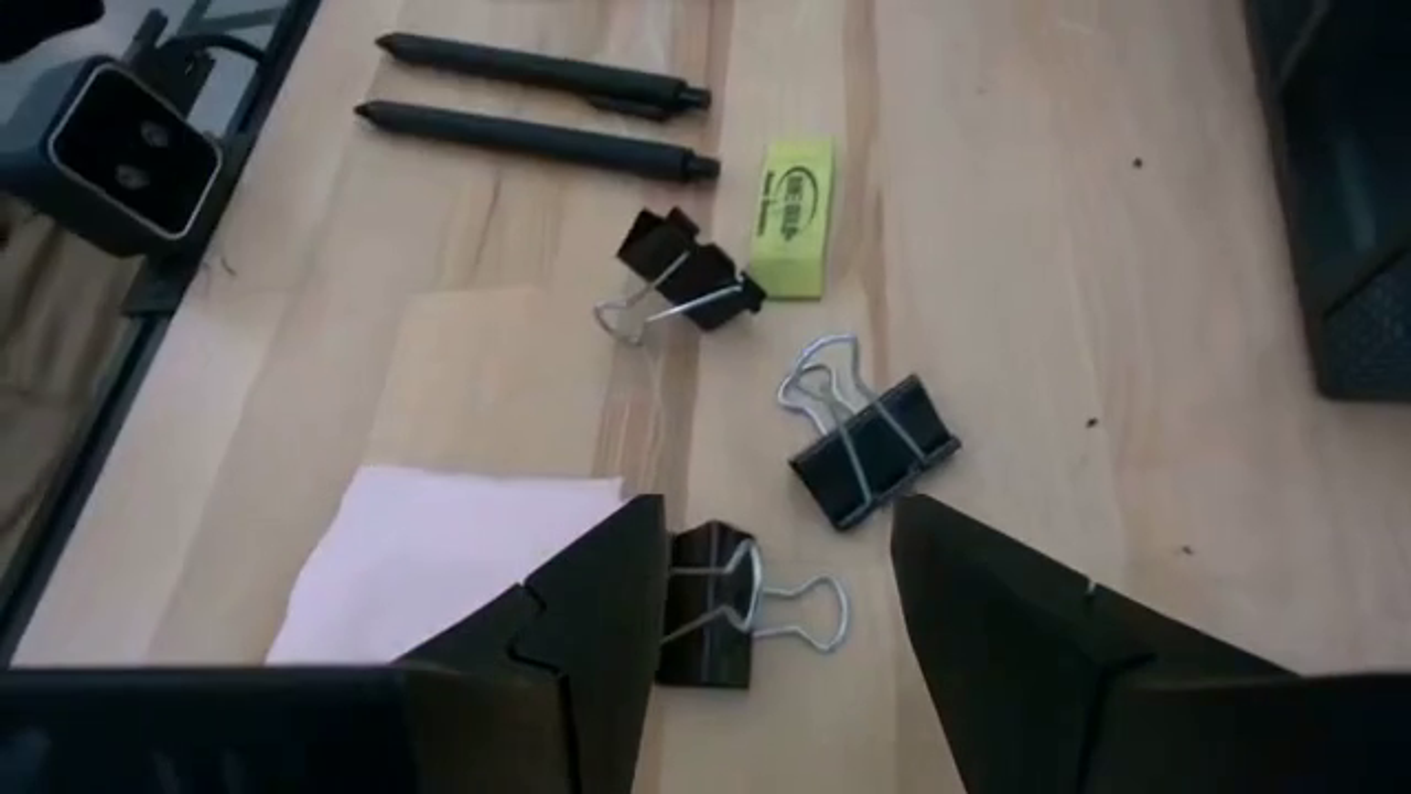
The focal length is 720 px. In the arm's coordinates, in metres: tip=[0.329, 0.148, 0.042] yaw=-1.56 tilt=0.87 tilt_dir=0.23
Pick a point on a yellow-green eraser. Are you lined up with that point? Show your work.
Yellow-green eraser: at (792, 186)
Spot straight below the gripper: (819, 595)
Error right in the picture ≈ 0.001 m
Error up in the picture ≈ 0.111 m
Picture right, in the arm's axes = (cos(yaw), sin(yaw)) = (cos(-1.56), sin(-1.56)) = (0.011, -1.000)
Picture up, in the arm's axes = (-sin(yaw), cos(yaw)) = (1.000, 0.011)
Move = error right · picture right + error up · picture up = 0.001 · (0.011, -1.000) + 0.111 · (1.000, 0.011) = (0.111, 0.000) m
Target = tip + move = (0.329, 0.148) + (0.111, 0.000) = (0.440, 0.148) m
Distance to move = √(0.111² + 0.000²) = 0.111 m
Lined up (within 0.02 m)? 0.111 ≥ 0.02, so no
